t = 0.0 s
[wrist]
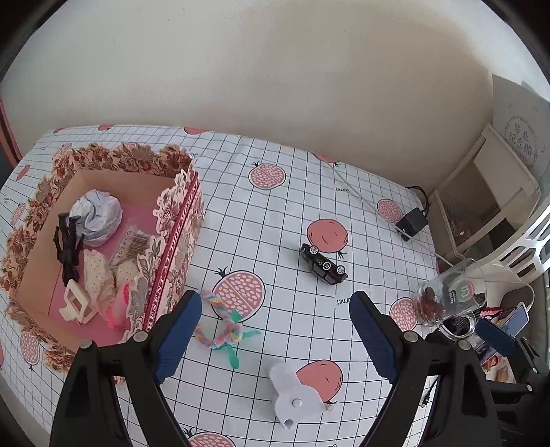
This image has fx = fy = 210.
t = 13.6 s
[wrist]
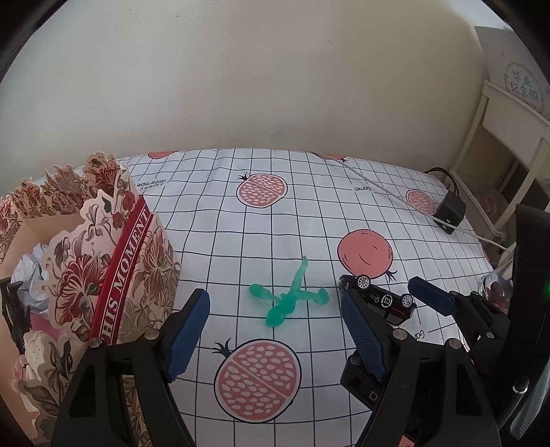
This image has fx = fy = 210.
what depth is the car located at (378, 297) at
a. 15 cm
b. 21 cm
a
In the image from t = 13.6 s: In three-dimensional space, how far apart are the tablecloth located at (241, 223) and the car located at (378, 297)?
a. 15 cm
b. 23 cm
a
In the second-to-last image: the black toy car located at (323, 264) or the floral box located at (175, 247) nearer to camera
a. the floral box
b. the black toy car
a
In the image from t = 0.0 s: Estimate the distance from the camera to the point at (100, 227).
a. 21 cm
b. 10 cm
a
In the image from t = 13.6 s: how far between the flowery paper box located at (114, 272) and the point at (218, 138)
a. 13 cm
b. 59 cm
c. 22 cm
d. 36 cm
d
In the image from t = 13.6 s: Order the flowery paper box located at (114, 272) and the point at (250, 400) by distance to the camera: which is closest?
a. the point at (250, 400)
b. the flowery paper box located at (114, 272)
b
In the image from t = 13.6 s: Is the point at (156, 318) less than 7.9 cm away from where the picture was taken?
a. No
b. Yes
a
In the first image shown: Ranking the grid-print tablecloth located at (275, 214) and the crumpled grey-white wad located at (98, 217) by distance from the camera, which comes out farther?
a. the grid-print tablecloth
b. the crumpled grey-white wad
a
